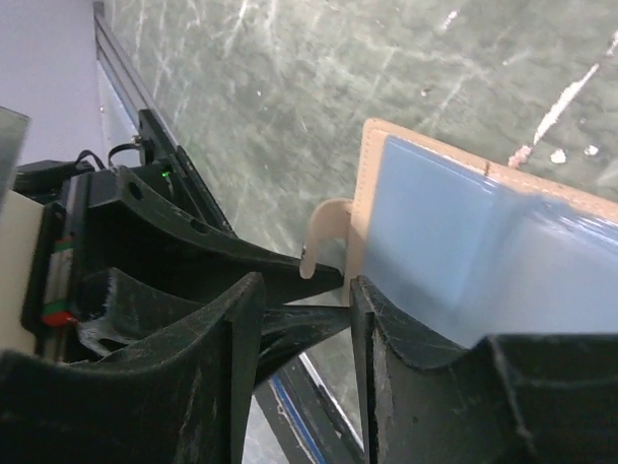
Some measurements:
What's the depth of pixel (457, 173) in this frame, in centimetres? In camera coordinates, pixel (457, 173) has a depth of 14.1 centimetres.
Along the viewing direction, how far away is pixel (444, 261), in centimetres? The distance between the lens and pixel (444, 261) is 15.2 centimetres.
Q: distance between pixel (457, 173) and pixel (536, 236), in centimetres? The direct distance between pixel (457, 173) and pixel (536, 236) works out to 3.4 centimetres.
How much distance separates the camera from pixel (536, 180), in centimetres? In this image, the depth of pixel (536, 180) is roughly 12.1 centimetres.
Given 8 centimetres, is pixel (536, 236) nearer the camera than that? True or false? false
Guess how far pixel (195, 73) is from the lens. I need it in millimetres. The estimated depth of pixel (195, 73) from the camera is 311 millimetres.
